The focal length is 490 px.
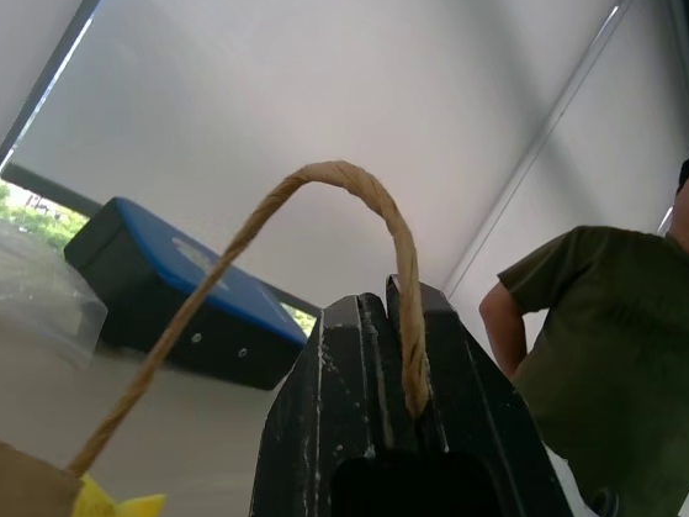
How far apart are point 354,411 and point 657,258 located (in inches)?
41.97

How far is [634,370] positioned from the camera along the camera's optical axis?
921 mm

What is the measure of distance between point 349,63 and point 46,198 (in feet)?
2.112

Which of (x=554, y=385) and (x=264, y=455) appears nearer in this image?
(x=264, y=455)

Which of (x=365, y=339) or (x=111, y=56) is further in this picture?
(x=111, y=56)

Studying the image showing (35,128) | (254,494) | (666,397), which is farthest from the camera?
(666,397)

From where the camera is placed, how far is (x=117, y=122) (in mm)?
776

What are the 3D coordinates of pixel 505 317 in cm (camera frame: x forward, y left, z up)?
(104.8, -34.6, -12.8)

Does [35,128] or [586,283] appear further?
[586,283]

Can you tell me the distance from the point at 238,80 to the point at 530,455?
92.5 centimetres

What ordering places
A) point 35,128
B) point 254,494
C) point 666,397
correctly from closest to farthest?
point 254,494 < point 35,128 < point 666,397

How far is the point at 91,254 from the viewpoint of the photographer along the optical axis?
586mm

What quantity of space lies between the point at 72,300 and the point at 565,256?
2.967 feet

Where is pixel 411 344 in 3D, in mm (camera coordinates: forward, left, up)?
(65, -9, -12)

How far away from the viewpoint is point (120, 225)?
0.578m

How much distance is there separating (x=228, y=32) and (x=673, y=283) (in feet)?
3.055

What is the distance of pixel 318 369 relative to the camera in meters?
0.065

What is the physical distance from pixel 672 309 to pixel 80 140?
1076mm

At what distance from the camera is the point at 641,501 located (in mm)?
924

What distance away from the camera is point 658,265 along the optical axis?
0.936 meters

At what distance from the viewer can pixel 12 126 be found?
2.184ft

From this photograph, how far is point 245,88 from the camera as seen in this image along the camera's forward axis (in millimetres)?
906

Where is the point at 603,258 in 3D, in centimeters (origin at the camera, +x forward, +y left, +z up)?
(97.2, -51.3, -0.1)
